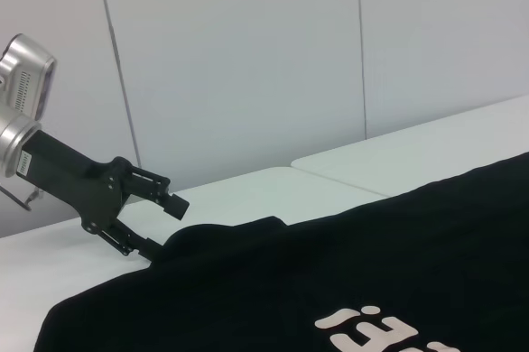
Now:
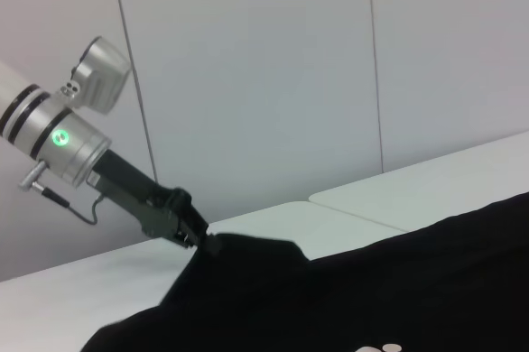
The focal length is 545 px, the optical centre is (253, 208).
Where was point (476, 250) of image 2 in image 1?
[457, 214]
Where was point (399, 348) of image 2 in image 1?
[378, 310]
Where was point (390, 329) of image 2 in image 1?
[369, 292]
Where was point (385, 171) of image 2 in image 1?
[370, 136]
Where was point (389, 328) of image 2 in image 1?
[368, 290]
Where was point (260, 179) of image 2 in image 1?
[241, 144]
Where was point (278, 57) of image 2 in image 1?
[260, 16]
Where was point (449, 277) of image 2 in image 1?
[429, 241]
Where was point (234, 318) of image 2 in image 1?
[211, 281]
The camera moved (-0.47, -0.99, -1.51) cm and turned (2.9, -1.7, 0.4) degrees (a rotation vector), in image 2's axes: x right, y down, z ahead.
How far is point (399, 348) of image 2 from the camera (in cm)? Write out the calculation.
Same point in image 1: (378, 310)
Lens distortion: small
Corrected for the turn = (378, 310) rotated by (-2.9, 1.7, -0.4) degrees = (397, 339)
Shift in y = 339 − 348 = -9 px, too small to triangulate
Estimated depth ≈ 41.4 cm
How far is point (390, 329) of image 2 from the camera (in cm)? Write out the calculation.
Same point in image 1: (369, 292)
Lens distortion: small
Corrected for the turn = (369, 292) rotated by (-2.9, 1.7, -0.4) degrees = (388, 320)
Shift in y = 320 − 329 = -9 px, too small to triangulate
Estimated depth ≈ 44.2 cm
